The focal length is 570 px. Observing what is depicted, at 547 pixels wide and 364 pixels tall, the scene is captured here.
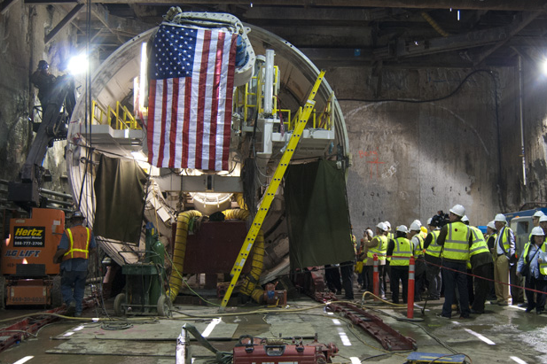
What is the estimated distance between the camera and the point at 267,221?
40.3ft

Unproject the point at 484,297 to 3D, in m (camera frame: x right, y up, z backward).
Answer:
(3.29, -1.80, -8.87)

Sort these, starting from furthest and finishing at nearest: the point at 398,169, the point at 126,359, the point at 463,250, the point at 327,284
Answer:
the point at 398,169, the point at 327,284, the point at 463,250, the point at 126,359

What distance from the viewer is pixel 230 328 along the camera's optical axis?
7.52 metres

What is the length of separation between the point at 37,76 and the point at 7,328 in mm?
6682

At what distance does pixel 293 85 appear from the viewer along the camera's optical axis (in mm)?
12056

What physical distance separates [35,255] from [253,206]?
13.2 feet

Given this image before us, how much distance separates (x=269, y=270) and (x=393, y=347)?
5542mm

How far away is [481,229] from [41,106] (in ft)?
36.6

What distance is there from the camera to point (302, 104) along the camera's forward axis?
1219 centimetres

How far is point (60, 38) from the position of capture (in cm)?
1410

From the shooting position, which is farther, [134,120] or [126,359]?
[134,120]

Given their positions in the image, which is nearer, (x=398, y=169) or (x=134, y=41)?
(x=134, y=41)

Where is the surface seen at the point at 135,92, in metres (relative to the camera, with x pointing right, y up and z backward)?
(-2.60, 1.68, -10.74)

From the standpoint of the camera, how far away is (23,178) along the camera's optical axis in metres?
10.1

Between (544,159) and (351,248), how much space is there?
672cm

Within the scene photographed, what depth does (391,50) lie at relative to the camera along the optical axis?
15.6 metres

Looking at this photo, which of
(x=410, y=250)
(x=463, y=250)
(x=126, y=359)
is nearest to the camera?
(x=126, y=359)

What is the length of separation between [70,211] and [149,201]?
236cm

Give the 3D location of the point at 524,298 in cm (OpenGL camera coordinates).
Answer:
(464, -215, -1049)

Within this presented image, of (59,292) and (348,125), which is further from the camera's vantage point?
(348,125)

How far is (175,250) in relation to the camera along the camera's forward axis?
35.1 feet

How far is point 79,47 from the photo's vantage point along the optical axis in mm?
15314
